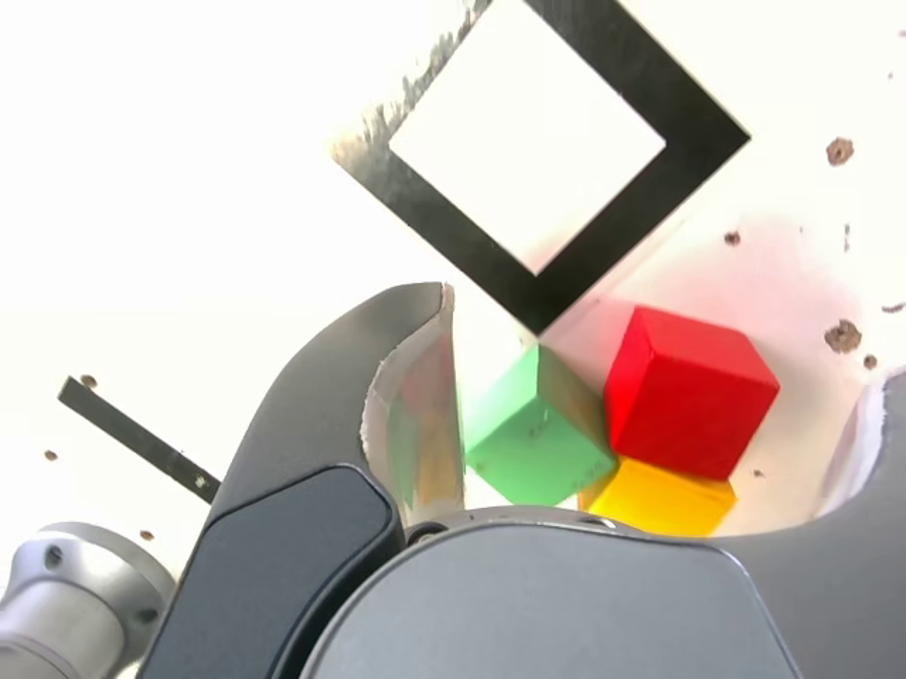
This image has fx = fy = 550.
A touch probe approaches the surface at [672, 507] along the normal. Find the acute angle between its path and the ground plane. 88 degrees
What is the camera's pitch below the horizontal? 62 degrees
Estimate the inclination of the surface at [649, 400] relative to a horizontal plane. 1 degree
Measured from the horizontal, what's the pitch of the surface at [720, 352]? 90 degrees
